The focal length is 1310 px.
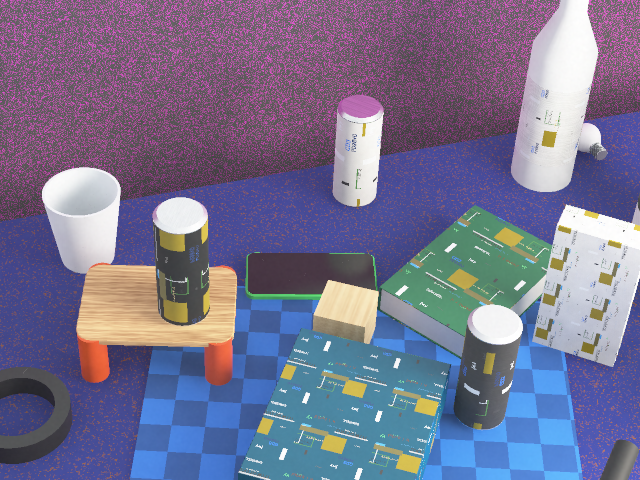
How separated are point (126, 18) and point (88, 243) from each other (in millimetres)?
310

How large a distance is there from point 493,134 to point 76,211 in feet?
2.240

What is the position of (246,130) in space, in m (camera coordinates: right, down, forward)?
(-0.099, -0.147, 1.763)

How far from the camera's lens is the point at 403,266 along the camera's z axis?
145.8 centimetres

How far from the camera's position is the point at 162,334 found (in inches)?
52.36

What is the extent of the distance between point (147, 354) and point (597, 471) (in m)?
0.480

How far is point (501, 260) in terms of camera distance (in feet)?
4.825

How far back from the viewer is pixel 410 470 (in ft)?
3.993

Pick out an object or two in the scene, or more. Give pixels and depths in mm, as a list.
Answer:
- cup [84, 231]: 1428 mm
- can [181, 261]: 1274 mm

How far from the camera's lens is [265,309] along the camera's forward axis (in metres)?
1.448

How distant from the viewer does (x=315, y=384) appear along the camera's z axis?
1.291 metres

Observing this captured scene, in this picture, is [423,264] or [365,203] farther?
[365,203]

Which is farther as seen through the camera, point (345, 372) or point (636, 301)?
point (636, 301)

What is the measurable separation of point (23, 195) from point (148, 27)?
0.290 metres

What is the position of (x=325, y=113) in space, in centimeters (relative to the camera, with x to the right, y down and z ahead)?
(0.7, -17.2, 178.7)

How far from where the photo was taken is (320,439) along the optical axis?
1240mm

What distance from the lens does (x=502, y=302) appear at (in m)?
1.421

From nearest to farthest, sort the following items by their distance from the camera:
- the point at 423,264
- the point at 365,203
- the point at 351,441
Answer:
the point at 351,441
the point at 423,264
the point at 365,203
